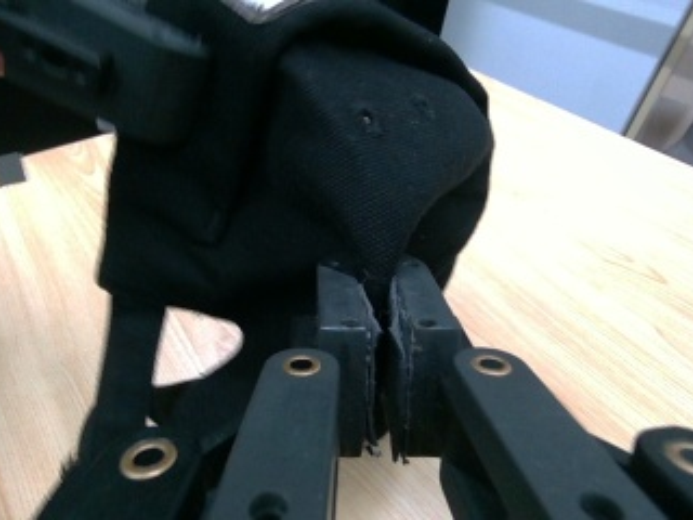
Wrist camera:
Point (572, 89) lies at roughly 136 centimetres from the camera.
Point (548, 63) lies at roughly 137 centimetres from the camera.
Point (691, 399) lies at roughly 27 centimetres from the camera.
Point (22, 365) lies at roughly 26 centimetres from the camera.
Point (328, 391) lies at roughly 6 centimetres from the camera.
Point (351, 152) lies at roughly 9 centimetres from the camera.
